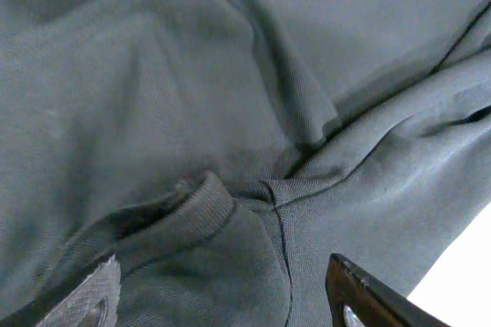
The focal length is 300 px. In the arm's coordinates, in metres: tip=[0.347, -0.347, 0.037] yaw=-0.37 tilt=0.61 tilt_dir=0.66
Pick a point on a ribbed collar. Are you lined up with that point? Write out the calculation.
Ribbed collar: pixel (202, 213)
Going straight down, the gripper lands at: (193, 243)
Offset right in the image ≈ 0.002 m
Offset up in the image ≈ 0.014 m
Image right, in the arm's axes = (cos(yaw), sin(yaw)) = (cos(-0.37), sin(-0.37)) = (0.932, -0.362)
Image up, in the arm's axes = (-sin(yaw), cos(yaw)) = (0.362, 0.932)
Move = offset right × image right + offset up × image up = 0.002 × (0.932, -0.362) + 0.014 × (0.362, 0.932) = (0.007, 0.012) m
Goal = tip + move = (0.347, -0.347) + (0.007, 0.012) = (0.354, -0.335) m
Length of the move = √(0.007² + 0.012²) = 0.014 m
Lined up (within 0.02 m)? 0.014 < 0.02, so yes
